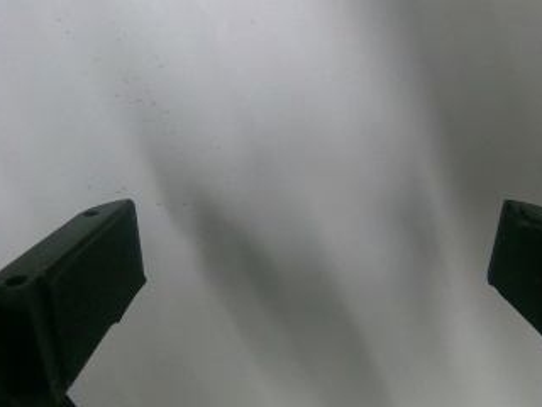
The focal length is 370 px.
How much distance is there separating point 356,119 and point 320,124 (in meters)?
0.011

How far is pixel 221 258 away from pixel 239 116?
46 mm

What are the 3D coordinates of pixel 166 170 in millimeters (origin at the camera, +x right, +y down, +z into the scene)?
(-32, -10, 115)

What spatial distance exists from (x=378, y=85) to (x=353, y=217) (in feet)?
0.134

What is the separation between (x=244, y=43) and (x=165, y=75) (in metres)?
0.025

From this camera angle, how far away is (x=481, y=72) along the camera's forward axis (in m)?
0.104

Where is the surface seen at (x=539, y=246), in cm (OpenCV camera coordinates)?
(5.6, 0.9, 7.4)

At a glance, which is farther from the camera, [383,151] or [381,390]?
[381,390]

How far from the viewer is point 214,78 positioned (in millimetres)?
107

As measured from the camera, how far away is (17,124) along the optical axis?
0.371 feet

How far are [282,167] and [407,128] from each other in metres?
0.039

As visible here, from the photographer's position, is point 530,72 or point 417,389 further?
point 417,389

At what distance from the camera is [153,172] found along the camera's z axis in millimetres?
115

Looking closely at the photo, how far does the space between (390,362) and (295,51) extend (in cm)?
11.0

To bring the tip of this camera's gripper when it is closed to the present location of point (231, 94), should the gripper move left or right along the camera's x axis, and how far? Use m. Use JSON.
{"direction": "left", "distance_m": 0.024}

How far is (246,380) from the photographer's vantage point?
136 millimetres

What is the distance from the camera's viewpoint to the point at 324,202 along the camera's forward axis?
116 mm

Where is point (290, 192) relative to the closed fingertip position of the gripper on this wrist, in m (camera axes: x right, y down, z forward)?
(-0.007, -0.010, 0.003)

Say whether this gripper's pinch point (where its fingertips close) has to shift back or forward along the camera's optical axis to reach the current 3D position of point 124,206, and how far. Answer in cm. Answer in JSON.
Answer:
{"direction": "back", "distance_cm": 2.9}

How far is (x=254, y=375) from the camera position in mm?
135

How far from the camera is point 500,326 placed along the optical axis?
0.126 meters

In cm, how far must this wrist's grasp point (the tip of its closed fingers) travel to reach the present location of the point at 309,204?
0.8

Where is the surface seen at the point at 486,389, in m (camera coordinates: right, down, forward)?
(0.081, 0.069, 0.133)

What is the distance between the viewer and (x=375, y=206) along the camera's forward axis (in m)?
0.116
